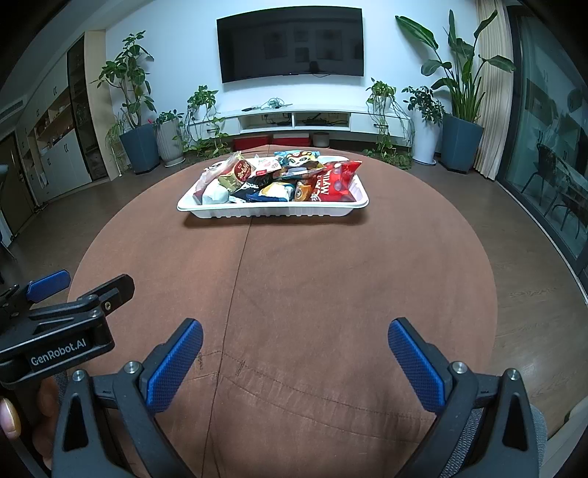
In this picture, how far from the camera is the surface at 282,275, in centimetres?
22.5
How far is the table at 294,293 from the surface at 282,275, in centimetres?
2.6
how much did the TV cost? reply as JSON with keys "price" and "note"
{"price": null, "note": "can't tell the price from a photo"}
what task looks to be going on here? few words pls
Handling packets with a gripper
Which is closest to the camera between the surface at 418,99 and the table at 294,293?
table at 294,293
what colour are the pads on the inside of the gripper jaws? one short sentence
The pads are blue.
